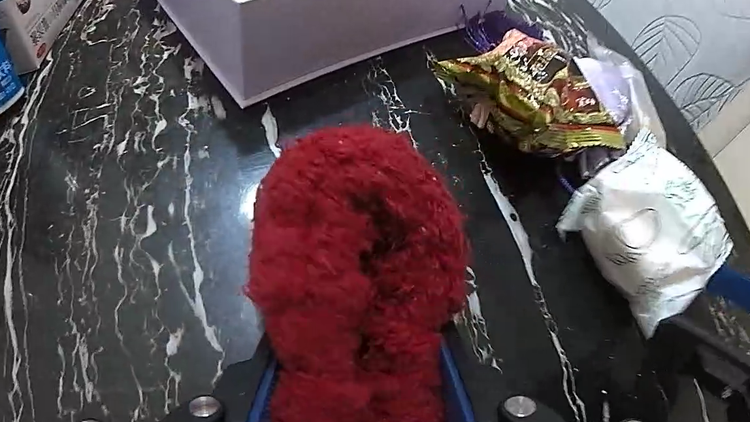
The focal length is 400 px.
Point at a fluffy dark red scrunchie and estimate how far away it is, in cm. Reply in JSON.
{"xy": [360, 250], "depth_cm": 9.7}
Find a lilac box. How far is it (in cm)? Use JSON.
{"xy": [274, 35], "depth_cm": 16.1}
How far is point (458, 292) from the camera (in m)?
0.104
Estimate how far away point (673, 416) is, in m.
0.139
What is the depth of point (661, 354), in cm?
11.0
